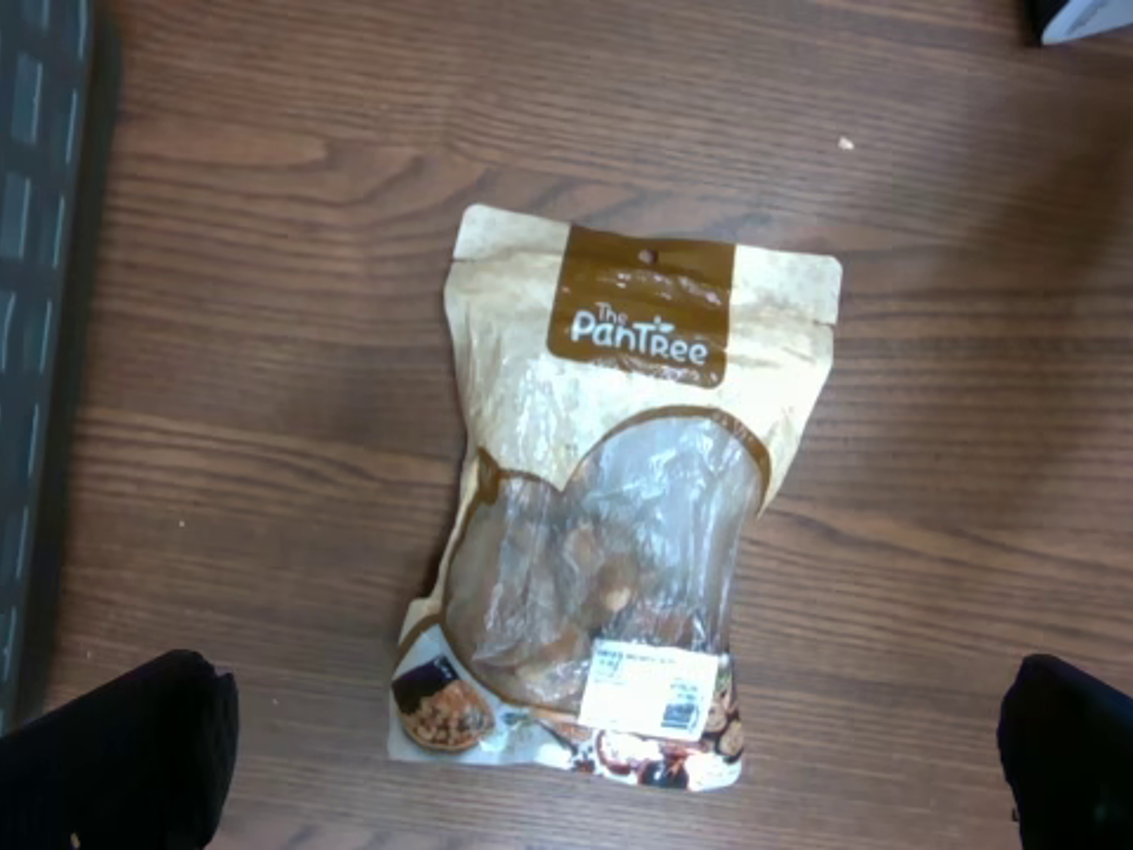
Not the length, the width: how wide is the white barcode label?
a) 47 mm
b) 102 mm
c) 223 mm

a)

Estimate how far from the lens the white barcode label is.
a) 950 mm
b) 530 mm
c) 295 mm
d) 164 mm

c)

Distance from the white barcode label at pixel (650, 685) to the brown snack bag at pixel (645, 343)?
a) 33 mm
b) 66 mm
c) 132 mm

c)

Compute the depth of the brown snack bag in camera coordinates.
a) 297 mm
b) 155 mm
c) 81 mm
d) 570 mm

a)

